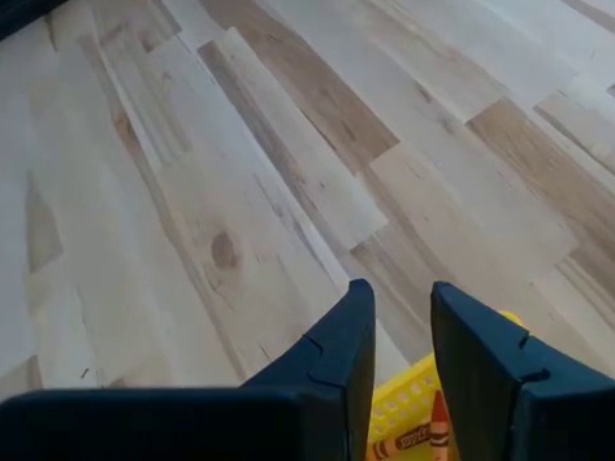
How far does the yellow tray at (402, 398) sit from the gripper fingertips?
Estimated at 10.8 cm.
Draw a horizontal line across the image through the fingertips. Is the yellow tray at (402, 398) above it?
No.
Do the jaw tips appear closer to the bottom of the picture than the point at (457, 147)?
Yes.
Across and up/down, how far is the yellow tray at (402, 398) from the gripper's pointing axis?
Go 0.5 cm right and 8.9 cm down.
